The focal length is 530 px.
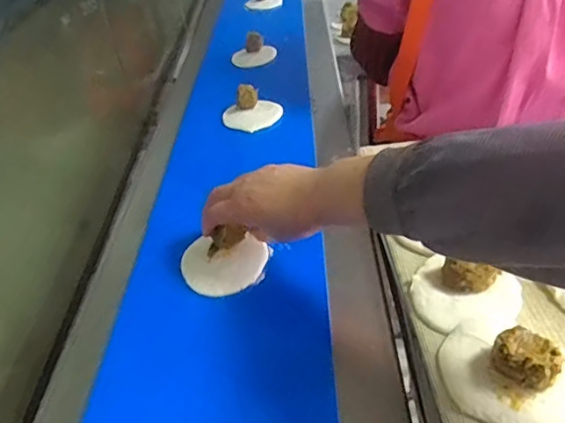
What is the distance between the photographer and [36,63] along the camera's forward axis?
7.198 feet

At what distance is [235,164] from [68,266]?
962 mm

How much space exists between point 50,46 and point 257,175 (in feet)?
6.65

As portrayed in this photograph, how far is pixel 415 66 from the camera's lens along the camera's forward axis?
2.546 feet

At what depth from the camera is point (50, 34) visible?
7.087 feet

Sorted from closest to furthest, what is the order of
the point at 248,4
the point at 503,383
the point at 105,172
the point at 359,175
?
the point at 503,383 < the point at 359,175 < the point at 248,4 < the point at 105,172

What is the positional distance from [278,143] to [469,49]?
0.31m

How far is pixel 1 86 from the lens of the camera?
7.062 feet

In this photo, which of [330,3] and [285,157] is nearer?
[285,157]

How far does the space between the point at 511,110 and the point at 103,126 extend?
6.408 feet

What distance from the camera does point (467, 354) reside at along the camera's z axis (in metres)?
0.40

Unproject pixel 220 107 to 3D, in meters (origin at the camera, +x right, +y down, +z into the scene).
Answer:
(-0.100, -0.169, 0.863)

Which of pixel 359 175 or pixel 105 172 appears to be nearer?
pixel 359 175

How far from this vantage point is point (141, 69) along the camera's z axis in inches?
85.86

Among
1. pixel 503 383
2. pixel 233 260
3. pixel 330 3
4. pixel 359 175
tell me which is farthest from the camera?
pixel 330 3

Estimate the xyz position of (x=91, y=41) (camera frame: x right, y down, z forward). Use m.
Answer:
(-0.785, -0.699, 2.173)

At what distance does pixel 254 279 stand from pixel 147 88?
6.204 ft

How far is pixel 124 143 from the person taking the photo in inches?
88.94

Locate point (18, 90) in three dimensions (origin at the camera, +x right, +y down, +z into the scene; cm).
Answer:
(-109.4, -50.1, 218.0)

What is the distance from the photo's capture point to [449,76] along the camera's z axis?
2.423 feet

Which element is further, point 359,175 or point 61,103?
point 61,103

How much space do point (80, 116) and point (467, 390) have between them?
222.7 cm

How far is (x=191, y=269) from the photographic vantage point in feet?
1.76
